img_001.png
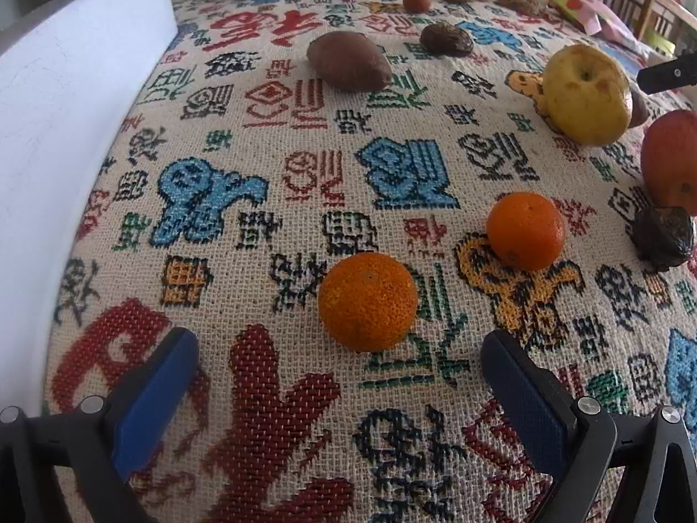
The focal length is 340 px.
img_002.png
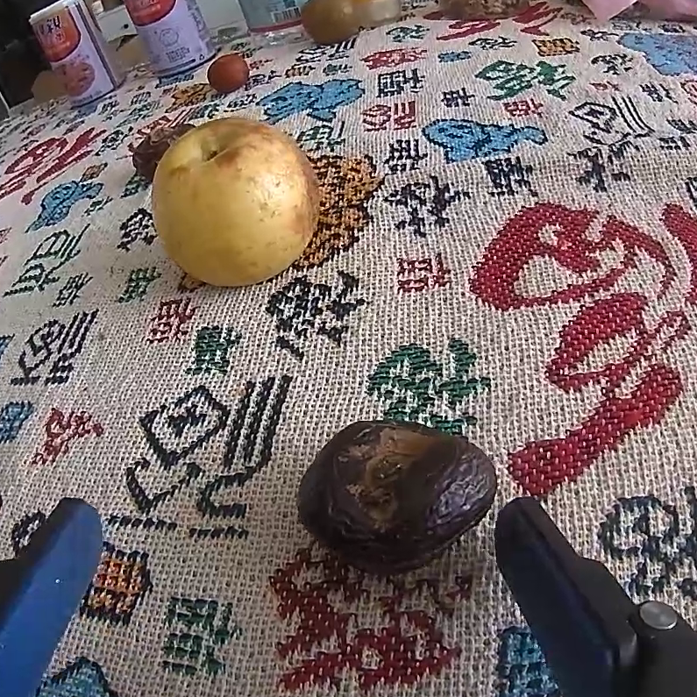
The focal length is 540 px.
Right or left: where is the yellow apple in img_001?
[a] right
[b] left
[a] right
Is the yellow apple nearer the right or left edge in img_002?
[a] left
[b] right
[a] left
